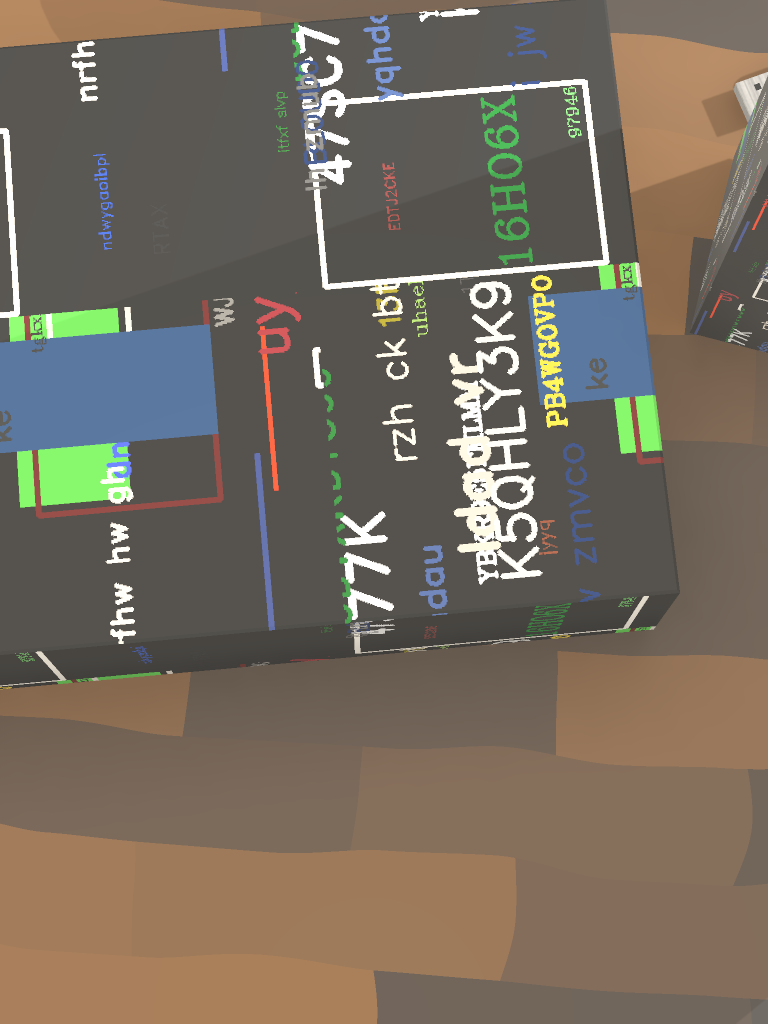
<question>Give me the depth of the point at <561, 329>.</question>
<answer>58.5 cm</answer>
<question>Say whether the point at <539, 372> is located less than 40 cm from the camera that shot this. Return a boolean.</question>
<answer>False</answer>
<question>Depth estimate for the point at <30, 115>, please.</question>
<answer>59.8 cm</answer>
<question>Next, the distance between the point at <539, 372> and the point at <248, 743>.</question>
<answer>13.1 cm</answer>
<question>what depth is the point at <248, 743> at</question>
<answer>61.8 cm</answer>
